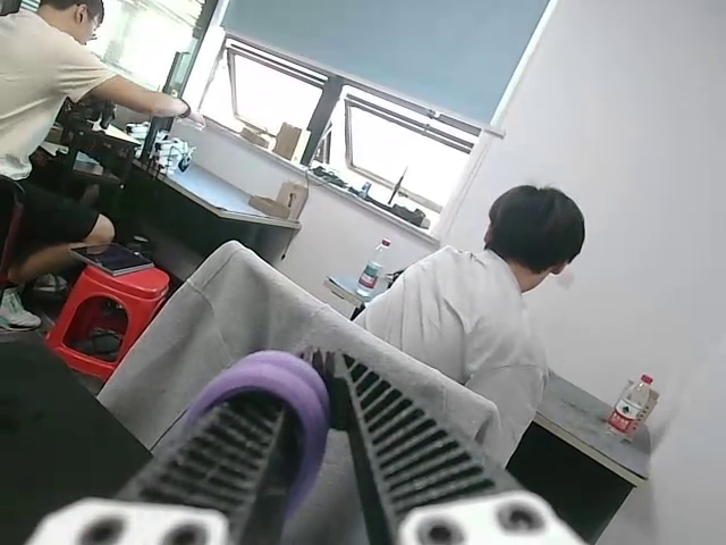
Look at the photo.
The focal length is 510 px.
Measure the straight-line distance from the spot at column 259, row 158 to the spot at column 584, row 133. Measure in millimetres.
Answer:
1750 mm
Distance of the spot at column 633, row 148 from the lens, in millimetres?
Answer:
2005 mm
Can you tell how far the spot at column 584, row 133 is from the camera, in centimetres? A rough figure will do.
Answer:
210 cm
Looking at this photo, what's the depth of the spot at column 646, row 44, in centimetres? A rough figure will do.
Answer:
200 cm
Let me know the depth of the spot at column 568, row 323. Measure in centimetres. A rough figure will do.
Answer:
203 cm
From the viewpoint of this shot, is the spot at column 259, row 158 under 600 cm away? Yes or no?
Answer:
Yes
